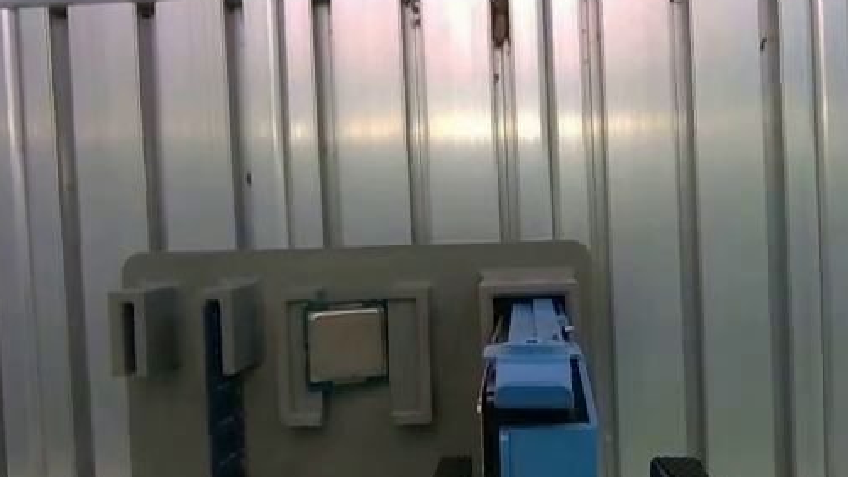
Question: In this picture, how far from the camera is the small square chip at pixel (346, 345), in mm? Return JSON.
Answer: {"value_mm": 285}

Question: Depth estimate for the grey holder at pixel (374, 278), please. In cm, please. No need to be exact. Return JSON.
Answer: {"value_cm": 29}

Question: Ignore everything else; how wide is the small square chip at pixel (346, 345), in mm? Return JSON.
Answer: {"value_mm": 32}

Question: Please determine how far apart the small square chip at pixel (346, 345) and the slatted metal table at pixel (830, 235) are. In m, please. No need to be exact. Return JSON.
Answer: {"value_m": 0.22}

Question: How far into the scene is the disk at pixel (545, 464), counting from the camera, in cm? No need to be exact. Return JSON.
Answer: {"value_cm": 14}

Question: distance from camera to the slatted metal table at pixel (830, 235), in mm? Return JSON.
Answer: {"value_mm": 303}

